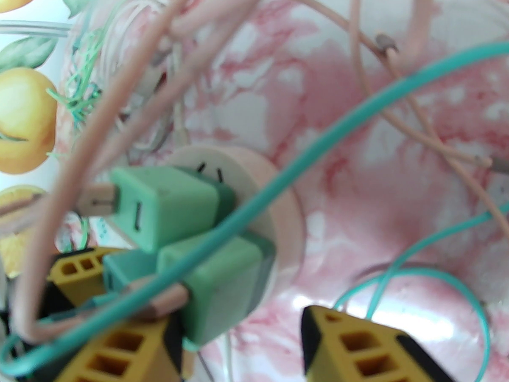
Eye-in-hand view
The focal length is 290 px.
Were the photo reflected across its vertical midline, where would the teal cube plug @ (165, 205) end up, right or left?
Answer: right
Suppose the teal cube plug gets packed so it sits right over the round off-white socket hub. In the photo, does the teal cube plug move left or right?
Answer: right
